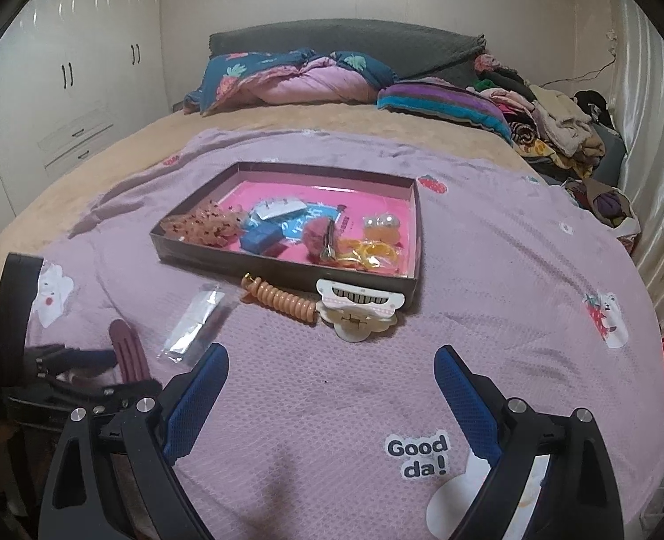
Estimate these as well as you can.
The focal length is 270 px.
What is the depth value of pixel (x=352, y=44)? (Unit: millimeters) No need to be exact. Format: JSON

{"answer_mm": 1457}

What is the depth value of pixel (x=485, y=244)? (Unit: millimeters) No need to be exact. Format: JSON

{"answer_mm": 315}

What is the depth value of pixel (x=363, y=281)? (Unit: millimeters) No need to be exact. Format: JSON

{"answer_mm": 233}

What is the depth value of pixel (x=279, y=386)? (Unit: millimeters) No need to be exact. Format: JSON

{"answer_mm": 190}

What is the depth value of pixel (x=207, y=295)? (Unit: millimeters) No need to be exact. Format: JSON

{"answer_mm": 236}

